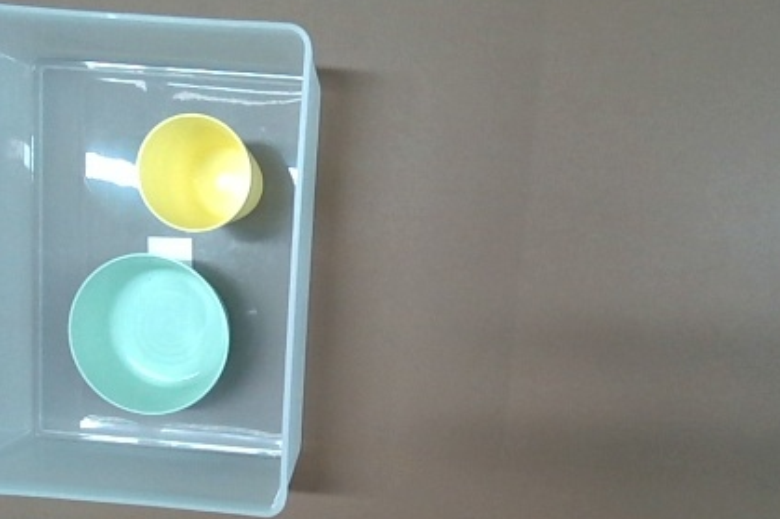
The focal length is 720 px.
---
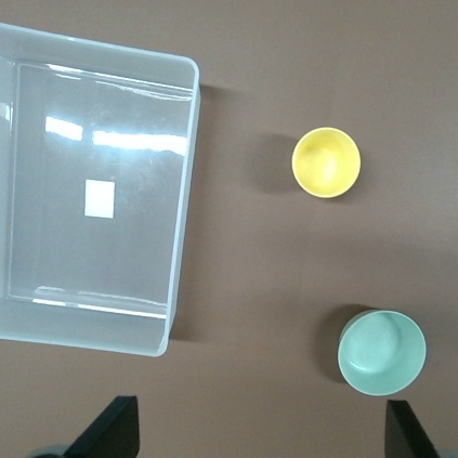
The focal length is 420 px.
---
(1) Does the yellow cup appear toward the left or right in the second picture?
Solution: Right
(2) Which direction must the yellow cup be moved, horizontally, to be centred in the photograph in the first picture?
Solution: Right
